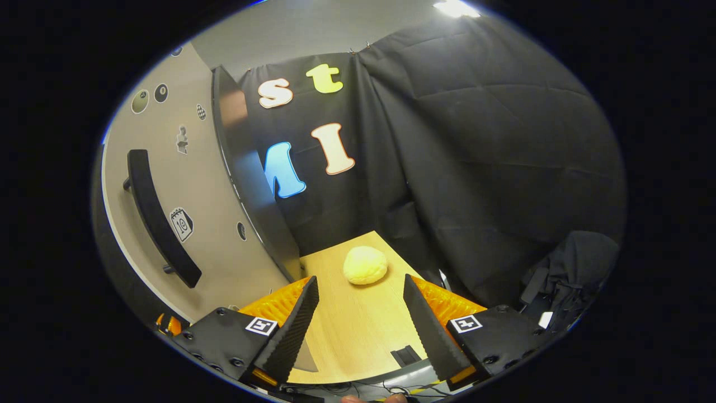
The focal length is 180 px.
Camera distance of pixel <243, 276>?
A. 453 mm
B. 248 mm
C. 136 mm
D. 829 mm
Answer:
B.
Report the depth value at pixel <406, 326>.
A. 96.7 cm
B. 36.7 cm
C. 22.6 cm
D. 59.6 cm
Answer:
B.
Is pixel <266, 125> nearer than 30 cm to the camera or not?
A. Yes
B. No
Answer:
B.
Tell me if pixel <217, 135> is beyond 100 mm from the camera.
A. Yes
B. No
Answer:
A.
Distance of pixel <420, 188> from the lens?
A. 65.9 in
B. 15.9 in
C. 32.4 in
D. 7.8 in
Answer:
C.
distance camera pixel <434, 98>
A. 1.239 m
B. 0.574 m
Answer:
B.
